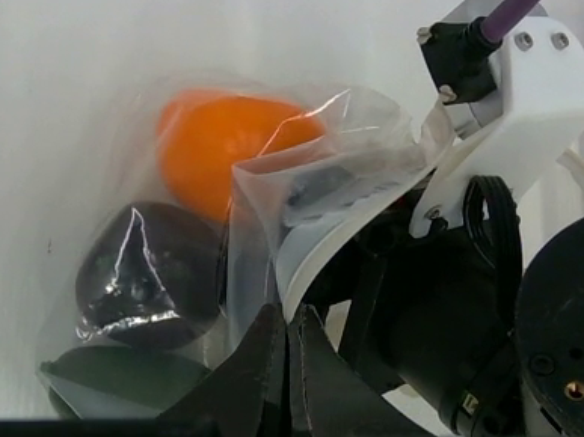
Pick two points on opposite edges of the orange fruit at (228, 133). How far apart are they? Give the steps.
Real size ≈ 6.0 cm
Edges: (167, 188), (266, 99)
Apparent size = √((266 - 167)² + (188 - 99)²) = 133 px
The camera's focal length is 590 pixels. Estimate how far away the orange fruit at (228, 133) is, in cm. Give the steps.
Depth = focal length × real size / apparent size = 590 × 6.0 / 133 = 26.6 cm
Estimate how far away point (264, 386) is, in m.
0.093
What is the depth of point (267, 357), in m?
0.106
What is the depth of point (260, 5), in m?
0.333
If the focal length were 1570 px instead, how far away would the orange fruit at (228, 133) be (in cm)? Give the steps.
Depth = focal length × real size / apparent size = 1570 × 6.0 / 133 = 70.8 cm
